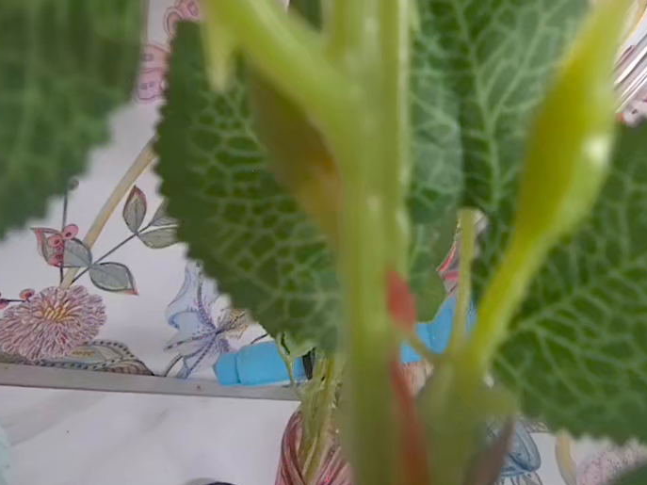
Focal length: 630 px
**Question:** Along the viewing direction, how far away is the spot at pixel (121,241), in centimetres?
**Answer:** approximately 55.0 cm

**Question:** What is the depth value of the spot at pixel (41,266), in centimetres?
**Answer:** approximately 52.4 cm

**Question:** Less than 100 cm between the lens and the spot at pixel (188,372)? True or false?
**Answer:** true

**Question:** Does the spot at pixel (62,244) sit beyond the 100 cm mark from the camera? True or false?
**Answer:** false

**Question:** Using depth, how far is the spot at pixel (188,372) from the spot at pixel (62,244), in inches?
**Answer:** approximately 9.7 in

